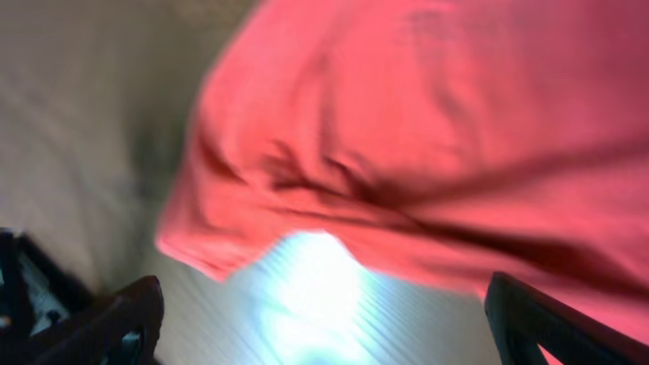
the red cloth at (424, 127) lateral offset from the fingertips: 8.2 centimetres right
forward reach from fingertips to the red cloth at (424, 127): 18.9 centimetres
